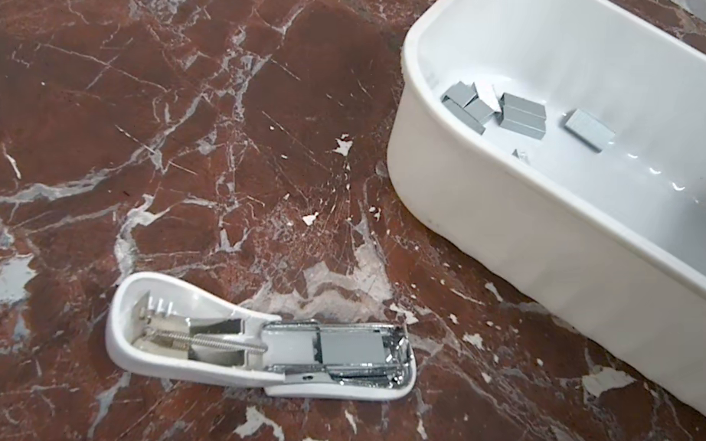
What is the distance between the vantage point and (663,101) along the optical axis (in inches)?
11.73

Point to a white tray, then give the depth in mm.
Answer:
(635,279), 190 mm

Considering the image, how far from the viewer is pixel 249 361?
0.170 m

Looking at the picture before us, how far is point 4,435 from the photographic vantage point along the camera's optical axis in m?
0.155

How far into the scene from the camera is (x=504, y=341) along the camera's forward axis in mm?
225

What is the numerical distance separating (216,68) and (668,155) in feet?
0.867

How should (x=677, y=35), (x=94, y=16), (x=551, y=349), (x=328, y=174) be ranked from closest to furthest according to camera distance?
(x=551, y=349) < (x=328, y=174) < (x=94, y=16) < (x=677, y=35)

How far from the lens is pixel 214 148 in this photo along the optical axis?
24.3 centimetres

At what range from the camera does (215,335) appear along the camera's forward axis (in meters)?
0.166

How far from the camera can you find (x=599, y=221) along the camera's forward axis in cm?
18.2

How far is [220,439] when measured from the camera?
172 mm

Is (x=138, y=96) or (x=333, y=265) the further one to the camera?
(x=138, y=96)

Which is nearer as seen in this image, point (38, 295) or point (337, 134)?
point (38, 295)

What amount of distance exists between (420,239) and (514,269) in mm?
45

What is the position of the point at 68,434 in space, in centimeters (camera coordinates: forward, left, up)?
(15.9, 9.0, -6.4)

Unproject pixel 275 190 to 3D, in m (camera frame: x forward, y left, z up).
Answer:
(0.239, 0.037, 0.013)

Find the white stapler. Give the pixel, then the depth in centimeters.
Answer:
[261,353], 17.6 centimeters

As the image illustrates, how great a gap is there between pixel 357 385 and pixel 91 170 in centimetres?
14.1

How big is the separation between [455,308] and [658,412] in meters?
0.096
